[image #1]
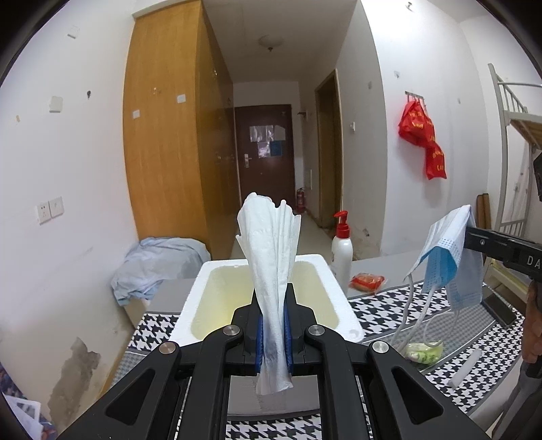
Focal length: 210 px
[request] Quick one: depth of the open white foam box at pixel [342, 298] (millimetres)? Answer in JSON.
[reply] {"answer_mm": 210}
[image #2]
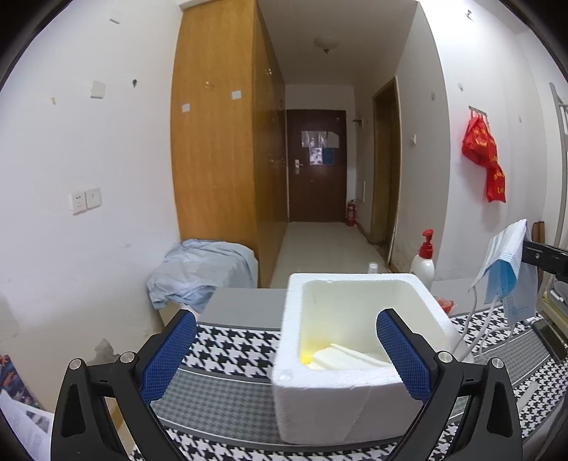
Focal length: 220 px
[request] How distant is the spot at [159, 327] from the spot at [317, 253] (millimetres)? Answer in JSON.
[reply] {"answer_mm": 1935}
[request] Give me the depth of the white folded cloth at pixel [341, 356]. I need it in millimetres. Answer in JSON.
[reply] {"answer_mm": 267}
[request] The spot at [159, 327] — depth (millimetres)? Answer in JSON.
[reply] {"answer_mm": 1168}
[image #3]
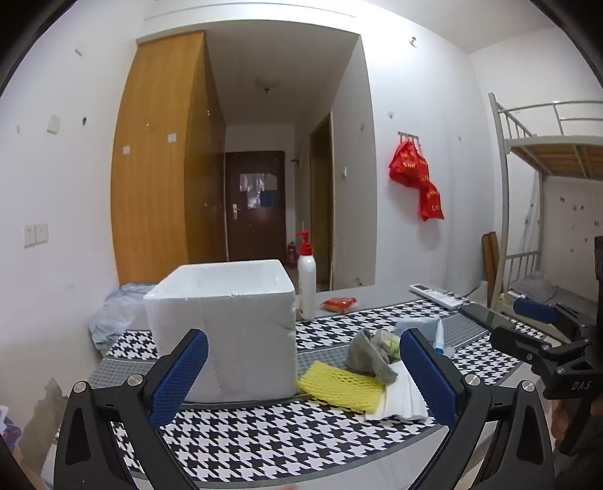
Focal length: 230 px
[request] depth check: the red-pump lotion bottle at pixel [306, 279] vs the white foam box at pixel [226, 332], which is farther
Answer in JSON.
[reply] {"answer": "red-pump lotion bottle"}
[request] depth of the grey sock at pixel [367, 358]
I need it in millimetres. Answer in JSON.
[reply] {"answer_mm": 316}
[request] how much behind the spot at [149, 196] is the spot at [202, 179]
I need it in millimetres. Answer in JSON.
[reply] {"answer_mm": 601}
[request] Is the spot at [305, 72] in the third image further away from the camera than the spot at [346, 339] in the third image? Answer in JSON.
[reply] {"answer": true}
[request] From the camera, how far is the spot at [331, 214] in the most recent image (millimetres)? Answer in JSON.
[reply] {"answer_mm": 2398}
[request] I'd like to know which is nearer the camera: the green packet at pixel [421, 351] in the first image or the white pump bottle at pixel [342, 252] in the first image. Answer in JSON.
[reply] {"answer": "green packet"}
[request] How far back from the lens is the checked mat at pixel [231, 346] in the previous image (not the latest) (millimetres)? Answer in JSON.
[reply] {"answer_mm": 367}
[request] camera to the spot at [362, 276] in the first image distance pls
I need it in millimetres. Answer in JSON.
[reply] {"answer_mm": 481}
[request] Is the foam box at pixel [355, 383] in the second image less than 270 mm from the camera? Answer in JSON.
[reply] {"answer": true}
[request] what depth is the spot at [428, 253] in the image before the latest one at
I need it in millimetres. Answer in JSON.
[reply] {"answer_mm": 341}
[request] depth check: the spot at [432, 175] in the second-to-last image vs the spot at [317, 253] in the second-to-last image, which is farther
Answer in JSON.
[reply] {"answer": "spot at [317, 253] in the second-to-last image"}
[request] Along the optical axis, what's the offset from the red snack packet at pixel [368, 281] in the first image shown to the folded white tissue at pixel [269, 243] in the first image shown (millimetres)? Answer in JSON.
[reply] {"answer_mm": -340}
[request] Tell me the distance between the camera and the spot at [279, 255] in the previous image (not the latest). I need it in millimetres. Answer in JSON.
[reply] {"answer_mm": 2593}
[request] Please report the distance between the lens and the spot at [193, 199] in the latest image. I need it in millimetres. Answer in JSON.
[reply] {"answer_mm": 1541}
